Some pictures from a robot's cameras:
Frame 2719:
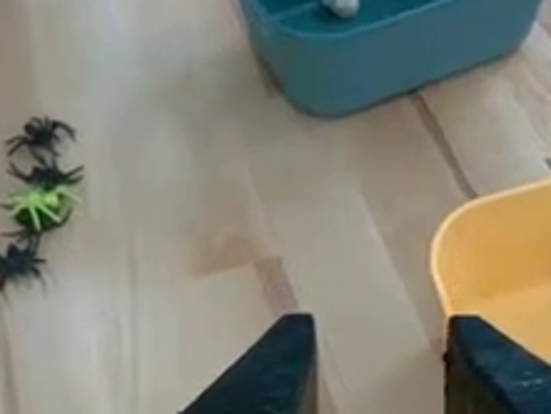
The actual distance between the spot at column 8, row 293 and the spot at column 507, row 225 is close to 207 millimetres.
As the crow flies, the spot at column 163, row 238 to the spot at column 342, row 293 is 84 millimetres.
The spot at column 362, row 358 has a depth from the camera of 314 millimetres.
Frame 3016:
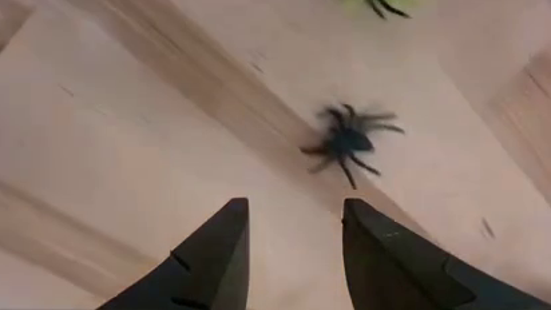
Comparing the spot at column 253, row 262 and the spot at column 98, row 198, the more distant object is the spot at column 253, row 262.
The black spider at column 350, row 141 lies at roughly 150 millimetres from the camera.
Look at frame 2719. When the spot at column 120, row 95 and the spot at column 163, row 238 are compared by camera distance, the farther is the spot at column 120, row 95.
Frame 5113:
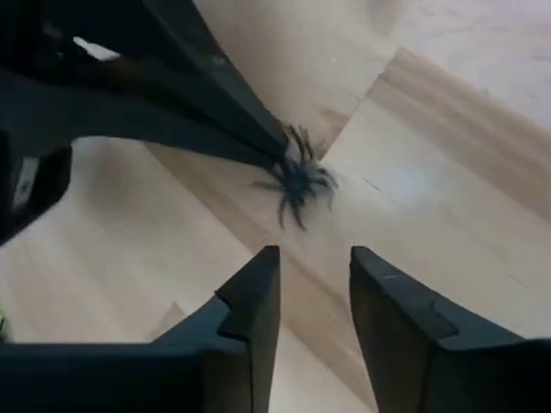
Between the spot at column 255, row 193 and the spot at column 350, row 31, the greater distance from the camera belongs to the spot at column 255, row 193.
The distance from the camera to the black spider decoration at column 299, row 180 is 130 millimetres.
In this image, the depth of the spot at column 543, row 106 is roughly 95 millimetres.
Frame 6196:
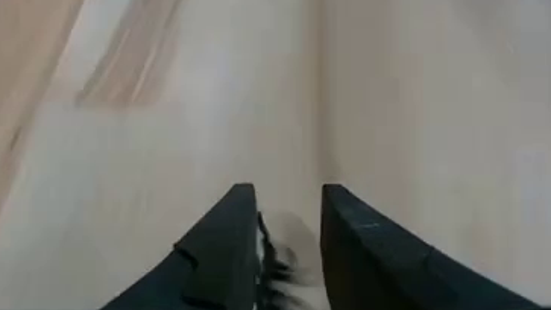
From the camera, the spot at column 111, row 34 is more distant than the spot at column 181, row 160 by 30 millimetres.
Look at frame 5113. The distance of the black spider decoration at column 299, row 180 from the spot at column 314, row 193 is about 7 millimetres.
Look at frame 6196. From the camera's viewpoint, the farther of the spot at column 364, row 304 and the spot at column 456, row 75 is the spot at column 456, row 75.
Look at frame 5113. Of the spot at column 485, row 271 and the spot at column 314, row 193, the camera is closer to the spot at column 485, row 271.
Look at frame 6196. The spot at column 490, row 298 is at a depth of 65 millimetres.
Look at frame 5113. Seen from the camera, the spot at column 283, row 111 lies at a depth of 132 millimetres.
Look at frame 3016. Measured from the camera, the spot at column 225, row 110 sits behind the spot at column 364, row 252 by 47 millimetres.
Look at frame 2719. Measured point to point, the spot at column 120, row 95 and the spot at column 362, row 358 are 194 millimetres apart.
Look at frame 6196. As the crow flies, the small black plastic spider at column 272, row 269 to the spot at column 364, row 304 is 62 millimetres.
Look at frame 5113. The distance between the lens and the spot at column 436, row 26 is 106 millimetres.
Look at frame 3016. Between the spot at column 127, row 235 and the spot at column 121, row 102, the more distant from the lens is the spot at column 127, row 235.
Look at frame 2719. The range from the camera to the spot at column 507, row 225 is 293 millimetres.
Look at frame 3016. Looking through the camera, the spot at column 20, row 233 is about 139 millimetres away.
